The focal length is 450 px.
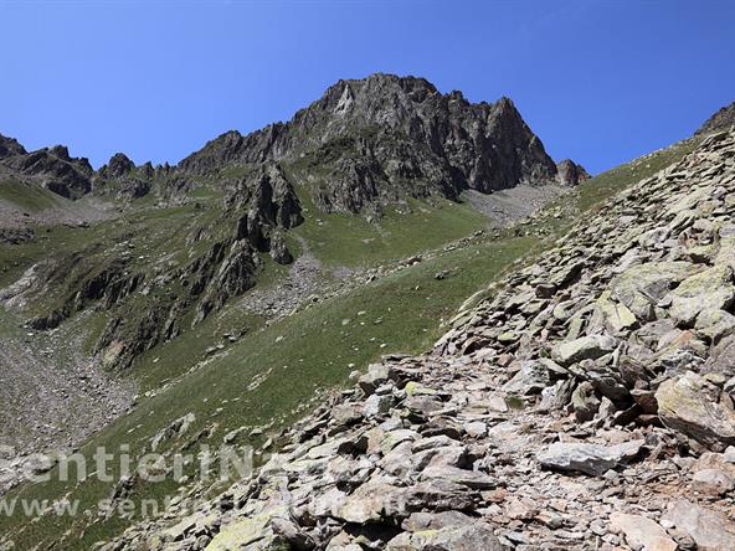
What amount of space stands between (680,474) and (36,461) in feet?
209

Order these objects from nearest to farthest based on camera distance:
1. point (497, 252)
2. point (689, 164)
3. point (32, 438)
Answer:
point (689, 164), point (497, 252), point (32, 438)

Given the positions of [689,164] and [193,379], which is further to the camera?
[193,379]

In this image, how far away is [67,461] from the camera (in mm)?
44968

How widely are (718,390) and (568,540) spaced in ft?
19.0

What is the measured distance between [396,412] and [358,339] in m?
20.4

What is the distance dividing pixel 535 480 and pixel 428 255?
56.4 metres

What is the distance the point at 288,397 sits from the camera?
31.9 meters

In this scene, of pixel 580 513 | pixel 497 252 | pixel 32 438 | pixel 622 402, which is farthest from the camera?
pixel 32 438

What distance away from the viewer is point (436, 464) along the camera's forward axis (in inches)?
459

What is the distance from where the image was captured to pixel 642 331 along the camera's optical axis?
15.5m

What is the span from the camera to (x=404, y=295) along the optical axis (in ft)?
143

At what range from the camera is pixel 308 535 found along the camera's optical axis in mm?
11326

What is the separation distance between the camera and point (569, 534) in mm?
8821

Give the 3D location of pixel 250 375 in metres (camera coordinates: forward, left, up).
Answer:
(40.53, 10.77, -9.18)

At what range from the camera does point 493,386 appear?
720 inches

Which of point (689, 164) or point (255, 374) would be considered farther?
point (255, 374)

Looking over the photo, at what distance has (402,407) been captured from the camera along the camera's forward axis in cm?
1712

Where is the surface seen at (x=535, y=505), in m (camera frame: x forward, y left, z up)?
(9.89, -3.70, -5.08)

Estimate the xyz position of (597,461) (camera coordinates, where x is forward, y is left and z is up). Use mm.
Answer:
(10822, -5533, -4474)

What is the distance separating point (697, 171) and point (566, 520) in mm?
29368

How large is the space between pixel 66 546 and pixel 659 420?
3290 cm

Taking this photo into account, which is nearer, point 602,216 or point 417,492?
point 417,492
